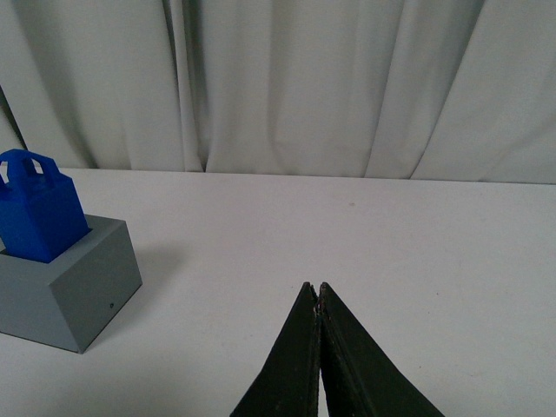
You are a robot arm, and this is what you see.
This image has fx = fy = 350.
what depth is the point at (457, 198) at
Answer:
The scene depth at the point at (457, 198) is 52.1 centimetres.
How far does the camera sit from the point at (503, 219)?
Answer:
The camera is separated from the point at (503, 219) by 47.2 centimetres.
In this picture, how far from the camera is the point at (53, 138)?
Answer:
Looking through the camera, the point at (53, 138) is about 58.7 centimetres away.
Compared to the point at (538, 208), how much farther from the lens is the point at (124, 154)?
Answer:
From the viewpoint, the point at (124, 154) is farther than the point at (538, 208) by approximately 11.2 centimetres.
